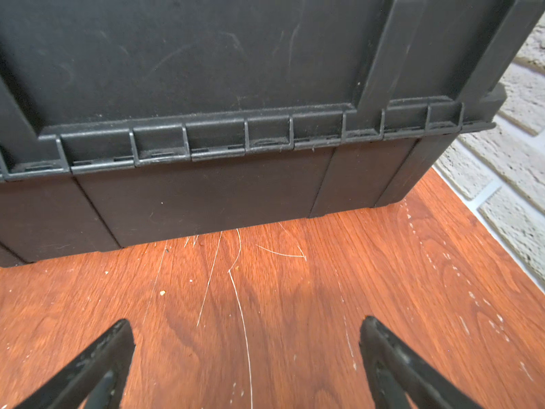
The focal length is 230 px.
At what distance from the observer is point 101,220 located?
14.4 centimetres

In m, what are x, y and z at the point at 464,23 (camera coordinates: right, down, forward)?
(0.096, -0.086, 0.126)

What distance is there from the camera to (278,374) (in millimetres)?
149

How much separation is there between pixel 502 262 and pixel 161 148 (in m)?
0.317

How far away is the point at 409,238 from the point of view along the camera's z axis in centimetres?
24.2

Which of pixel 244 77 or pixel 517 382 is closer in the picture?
pixel 244 77

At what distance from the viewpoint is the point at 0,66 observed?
0.240ft

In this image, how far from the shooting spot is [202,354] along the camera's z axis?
0.148 meters

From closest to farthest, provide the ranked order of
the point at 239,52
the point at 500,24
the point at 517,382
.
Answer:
the point at 239,52, the point at 500,24, the point at 517,382

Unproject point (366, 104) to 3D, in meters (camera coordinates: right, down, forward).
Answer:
(0.051, -0.052, 0.134)

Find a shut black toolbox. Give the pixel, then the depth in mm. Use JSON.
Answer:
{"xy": [179, 88], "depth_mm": 102}

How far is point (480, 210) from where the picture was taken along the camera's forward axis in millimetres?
326

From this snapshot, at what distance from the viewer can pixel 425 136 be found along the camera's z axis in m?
0.160

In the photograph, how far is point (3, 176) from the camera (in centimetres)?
9.1

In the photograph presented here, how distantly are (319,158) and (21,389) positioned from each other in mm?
224

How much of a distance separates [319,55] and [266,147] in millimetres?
47

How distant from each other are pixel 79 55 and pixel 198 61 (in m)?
0.045
